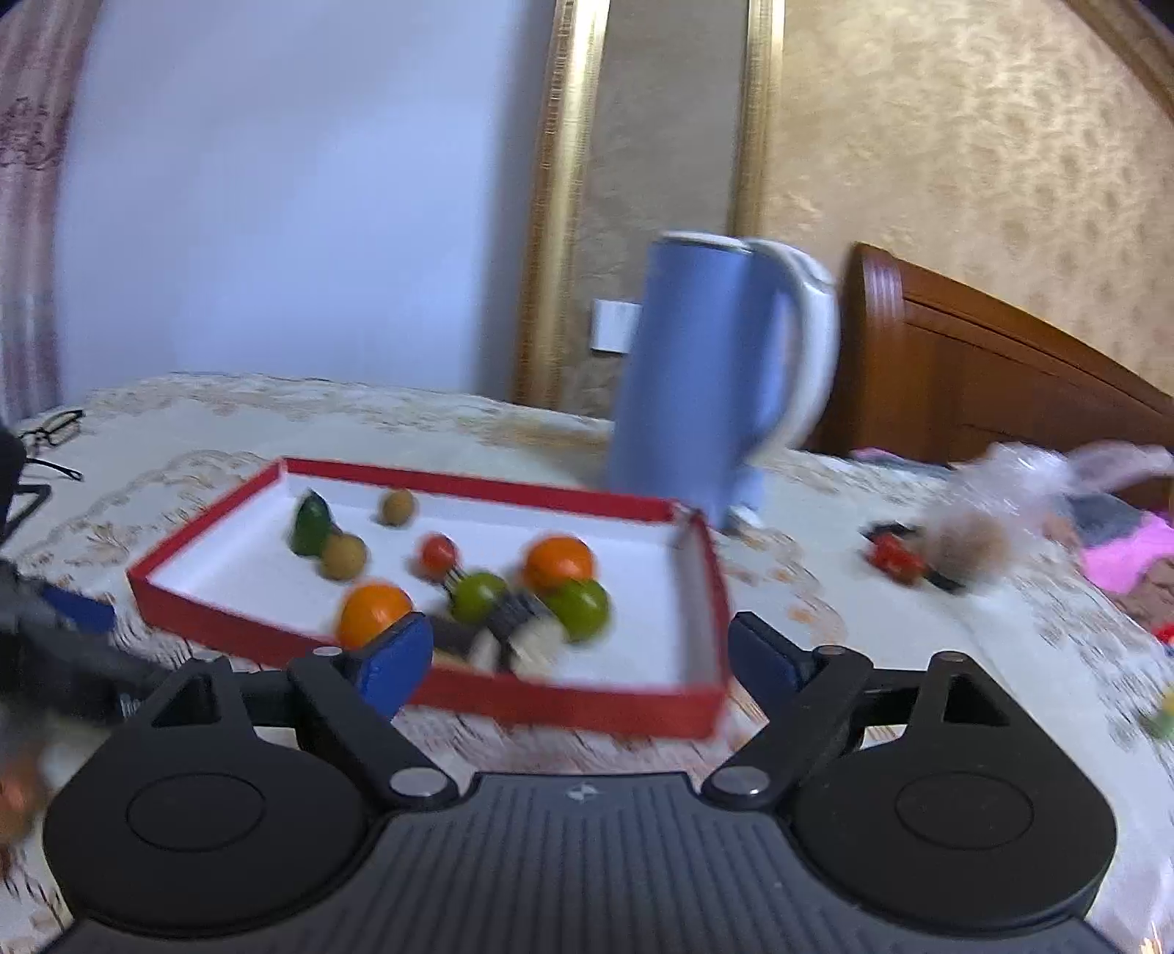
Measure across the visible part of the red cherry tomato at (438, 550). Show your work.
True size: about 2.8 cm
Endpoints: (438, 533), (438, 580)
Apparent size = 580 - 533 = 47 px
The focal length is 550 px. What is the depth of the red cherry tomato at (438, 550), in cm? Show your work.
Distance from the camera = focal length * true size / apparent size = 550 * 2.8 / 47 = 32.8 cm
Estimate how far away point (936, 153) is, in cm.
86.9
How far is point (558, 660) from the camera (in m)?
0.269
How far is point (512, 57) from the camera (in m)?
0.799
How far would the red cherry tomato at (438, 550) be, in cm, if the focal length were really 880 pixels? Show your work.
Distance from the camera = focal length * true size / apparent size = 880 * 2.8 / 47 = 52.4 cm
